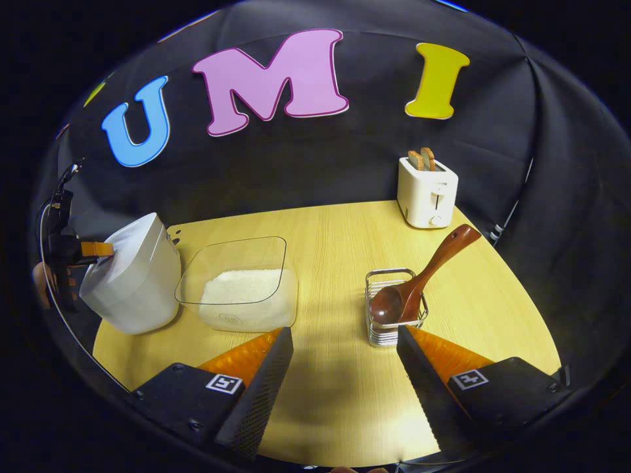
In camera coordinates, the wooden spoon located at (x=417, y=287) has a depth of 23.3 cm.
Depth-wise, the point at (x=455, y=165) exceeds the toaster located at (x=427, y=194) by 8.2 cm.
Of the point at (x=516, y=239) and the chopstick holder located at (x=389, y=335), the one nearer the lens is the chopstick holder located at (x=389, y=335).
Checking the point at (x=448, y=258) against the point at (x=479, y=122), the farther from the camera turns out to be the point at (x=479, y=122).
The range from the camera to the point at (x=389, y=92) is 36.8 cm.
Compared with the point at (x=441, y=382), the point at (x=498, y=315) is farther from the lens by 18.1 cm.
